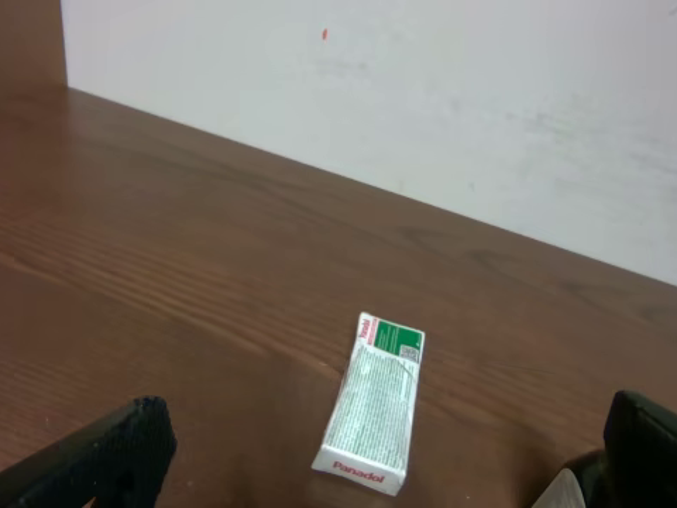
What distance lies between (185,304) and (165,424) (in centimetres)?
27.4

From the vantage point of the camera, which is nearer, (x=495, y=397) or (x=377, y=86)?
(x=495, y=397)

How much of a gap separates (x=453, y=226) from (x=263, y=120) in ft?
0.950

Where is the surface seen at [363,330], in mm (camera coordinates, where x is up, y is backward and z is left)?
(-54, -322, -18)

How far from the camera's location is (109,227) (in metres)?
0.421

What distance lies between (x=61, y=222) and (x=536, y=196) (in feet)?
1.682

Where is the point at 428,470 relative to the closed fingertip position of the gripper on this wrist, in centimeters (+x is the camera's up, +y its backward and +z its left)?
(-10.0, -18.3, -4.8)

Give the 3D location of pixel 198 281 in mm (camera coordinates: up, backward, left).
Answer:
(-22, -384, 113)

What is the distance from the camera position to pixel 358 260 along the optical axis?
0.460m

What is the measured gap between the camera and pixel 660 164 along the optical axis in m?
0.501

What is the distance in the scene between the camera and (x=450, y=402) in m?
0.327

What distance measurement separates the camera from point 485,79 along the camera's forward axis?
0.518 m

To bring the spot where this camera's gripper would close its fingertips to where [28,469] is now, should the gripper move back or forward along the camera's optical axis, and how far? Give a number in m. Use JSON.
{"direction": "back", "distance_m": 0.028}

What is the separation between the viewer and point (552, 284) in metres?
0.502

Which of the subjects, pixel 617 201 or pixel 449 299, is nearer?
pixel 449 299

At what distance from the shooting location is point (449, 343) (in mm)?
382

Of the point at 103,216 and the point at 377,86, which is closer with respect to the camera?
the point at 103,216

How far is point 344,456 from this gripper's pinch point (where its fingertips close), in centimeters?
17.2

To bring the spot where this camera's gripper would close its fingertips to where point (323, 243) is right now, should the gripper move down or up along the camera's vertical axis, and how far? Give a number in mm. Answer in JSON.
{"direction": "up", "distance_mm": 45}

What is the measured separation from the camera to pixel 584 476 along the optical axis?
20.9 cm

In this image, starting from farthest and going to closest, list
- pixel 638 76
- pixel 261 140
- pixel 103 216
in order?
pixel 261 140 > pixel 638 76 > pixel 103 216

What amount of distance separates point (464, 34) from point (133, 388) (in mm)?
475

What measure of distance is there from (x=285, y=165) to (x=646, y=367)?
0.473 metres

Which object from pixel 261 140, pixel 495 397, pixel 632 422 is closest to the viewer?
pixel 632 422

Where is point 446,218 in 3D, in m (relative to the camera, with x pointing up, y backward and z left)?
(0.047, -0.587, -0.141)

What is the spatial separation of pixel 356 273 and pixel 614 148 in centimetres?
34.4

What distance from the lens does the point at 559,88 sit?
49.8 centimetres
